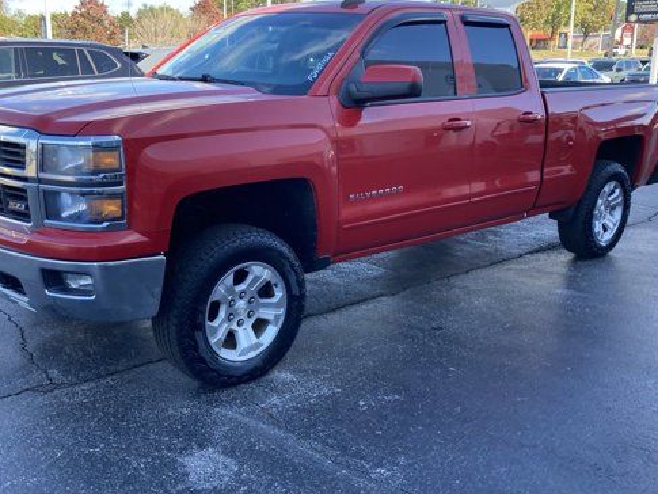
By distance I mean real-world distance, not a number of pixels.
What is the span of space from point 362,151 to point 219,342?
1.33m

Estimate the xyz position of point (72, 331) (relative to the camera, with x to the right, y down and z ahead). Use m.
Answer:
(-1.59, 0.53, 4.56)

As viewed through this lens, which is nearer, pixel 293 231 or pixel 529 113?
pixel 293 231

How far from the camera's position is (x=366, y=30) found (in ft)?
14.1

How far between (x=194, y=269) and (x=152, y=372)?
82cm

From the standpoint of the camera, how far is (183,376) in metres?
4.05

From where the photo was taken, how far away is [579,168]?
5955 millimetres

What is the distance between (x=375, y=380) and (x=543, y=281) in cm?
246

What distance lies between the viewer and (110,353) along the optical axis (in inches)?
168

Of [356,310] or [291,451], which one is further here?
[356,310]

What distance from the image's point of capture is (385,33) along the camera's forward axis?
4440mm

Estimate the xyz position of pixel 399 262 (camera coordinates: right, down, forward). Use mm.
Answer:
(607, 135, 6393)

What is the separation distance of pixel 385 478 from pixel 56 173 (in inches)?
76.2

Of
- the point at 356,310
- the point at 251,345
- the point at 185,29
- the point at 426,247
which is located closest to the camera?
the point at 251,345

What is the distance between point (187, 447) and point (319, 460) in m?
0.60

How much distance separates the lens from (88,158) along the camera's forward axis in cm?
318

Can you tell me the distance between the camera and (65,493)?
295cm

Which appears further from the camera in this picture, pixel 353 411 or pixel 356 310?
pixel 356 310

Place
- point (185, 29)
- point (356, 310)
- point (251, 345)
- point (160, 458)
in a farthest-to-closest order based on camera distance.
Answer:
1. point (185, 29)
2. point (356, 310)
3. point (251, 345)
4. point (160, 458)

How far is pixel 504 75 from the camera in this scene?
17.3ft

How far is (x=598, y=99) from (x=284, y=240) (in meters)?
3.23

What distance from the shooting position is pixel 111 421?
3.52m

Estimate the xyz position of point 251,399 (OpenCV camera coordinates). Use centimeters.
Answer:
(-40, 79, 381)
